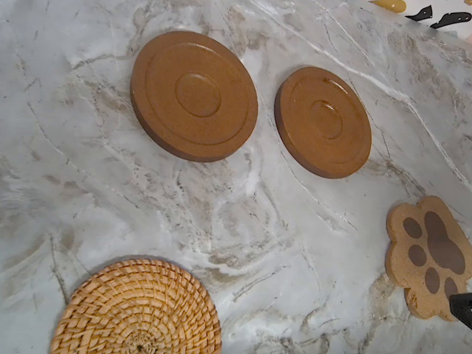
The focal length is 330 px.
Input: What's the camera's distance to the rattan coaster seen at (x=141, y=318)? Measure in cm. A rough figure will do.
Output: 21 cm from the camera.
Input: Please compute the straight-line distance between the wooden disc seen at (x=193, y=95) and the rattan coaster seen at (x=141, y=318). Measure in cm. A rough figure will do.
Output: Straight line: 16 cm.
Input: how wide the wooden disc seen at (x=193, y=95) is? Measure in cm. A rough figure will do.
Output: The wooden disc seen at (x=193, y=95): about 11 cm.
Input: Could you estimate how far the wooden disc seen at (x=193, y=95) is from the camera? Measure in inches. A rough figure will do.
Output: Approximately 11 in.
